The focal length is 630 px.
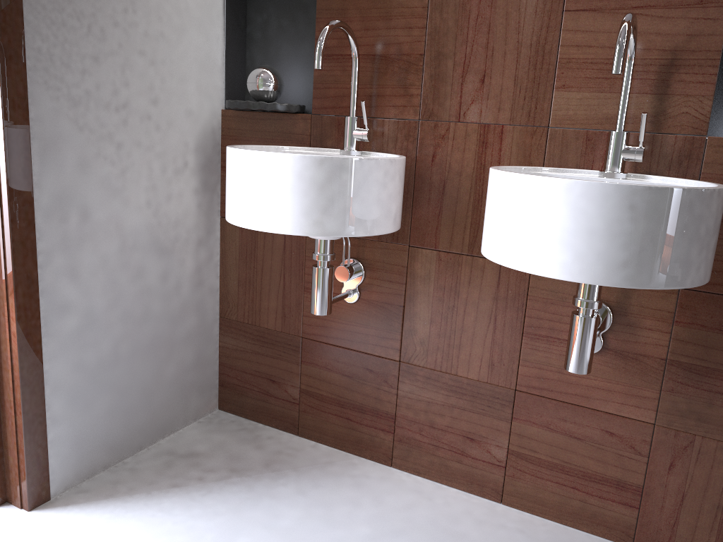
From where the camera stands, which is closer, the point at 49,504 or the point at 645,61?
the point at 645,61

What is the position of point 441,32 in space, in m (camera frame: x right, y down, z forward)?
(0.19, -0.57, 1.48)

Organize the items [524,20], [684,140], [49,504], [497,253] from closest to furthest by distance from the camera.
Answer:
1. [497,253]
2. [684,140]
3. [524,20]
4. [49,504]

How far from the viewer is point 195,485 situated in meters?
1.62

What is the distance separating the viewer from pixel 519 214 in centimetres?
108

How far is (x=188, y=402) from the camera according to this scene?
6.28ft

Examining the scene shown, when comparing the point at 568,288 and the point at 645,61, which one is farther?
the point at 568,288

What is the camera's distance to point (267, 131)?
1.77 m

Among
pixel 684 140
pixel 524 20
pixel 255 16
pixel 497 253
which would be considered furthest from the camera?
pixel 255 16

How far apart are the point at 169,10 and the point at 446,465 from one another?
4.56 ft

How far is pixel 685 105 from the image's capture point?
1.27 metres

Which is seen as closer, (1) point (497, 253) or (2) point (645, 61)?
(1) point (497, 253)

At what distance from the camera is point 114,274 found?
1585 mm

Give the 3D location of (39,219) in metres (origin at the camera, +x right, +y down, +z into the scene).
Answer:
(-0.71, -0.11, 1.38)

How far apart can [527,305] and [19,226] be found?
1153 mm

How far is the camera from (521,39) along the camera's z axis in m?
1.40

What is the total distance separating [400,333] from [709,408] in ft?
2.40

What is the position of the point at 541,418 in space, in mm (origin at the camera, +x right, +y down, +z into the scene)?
(440, 359, 1528)

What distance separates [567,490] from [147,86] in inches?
56.9

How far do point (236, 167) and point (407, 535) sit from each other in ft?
3.07

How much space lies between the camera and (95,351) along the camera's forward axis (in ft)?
5.16

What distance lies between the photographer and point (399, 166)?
54.4 inches

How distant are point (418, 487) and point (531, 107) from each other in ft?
3.31
